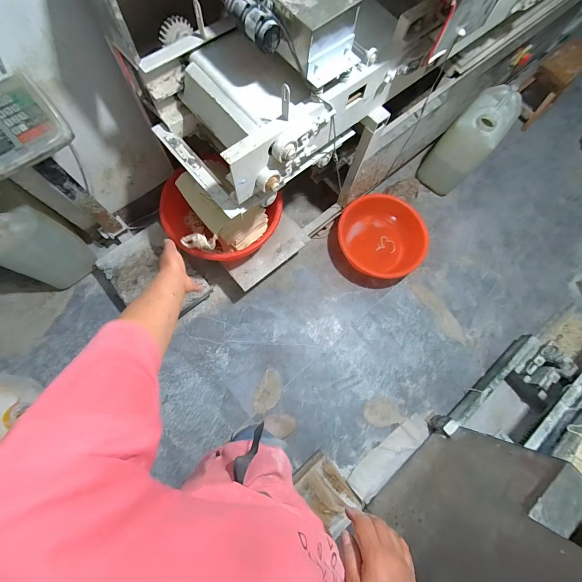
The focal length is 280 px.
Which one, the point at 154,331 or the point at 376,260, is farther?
the point at 376,260

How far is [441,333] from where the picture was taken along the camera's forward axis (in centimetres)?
131.5

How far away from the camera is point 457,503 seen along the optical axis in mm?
804

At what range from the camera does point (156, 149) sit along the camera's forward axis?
43.52 inches

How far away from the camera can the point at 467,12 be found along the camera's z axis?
680 millimetres

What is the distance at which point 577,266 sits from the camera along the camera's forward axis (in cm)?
145.5

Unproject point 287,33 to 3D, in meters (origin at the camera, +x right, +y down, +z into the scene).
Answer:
(-0.007, -0.555, 0.611)

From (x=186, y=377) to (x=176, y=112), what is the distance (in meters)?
0.97

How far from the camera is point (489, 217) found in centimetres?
147.0

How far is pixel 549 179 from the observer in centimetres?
156.7

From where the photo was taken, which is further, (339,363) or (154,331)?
(339,363)

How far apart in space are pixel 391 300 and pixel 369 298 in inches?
4.16

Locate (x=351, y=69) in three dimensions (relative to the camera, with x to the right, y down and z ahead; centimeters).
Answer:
(14.7, -53.7, 68.7)

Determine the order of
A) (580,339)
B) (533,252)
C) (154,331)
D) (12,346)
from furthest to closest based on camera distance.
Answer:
(533,252) → (580,339) → (12,346) → (154,331)

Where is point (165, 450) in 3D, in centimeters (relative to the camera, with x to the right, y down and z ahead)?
(-50.4, 63.8, 113.9)

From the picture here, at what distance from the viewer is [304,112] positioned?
2.245ft

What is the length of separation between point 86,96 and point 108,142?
15.3cm

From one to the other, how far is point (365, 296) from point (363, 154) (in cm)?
62.8

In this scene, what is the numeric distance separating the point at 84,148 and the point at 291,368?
1.12 m

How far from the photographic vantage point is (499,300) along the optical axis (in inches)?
53.71

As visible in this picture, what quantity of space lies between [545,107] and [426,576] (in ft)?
7.02

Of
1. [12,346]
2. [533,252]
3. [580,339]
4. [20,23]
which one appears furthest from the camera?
[533,252]

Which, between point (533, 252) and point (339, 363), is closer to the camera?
point (339, 363)
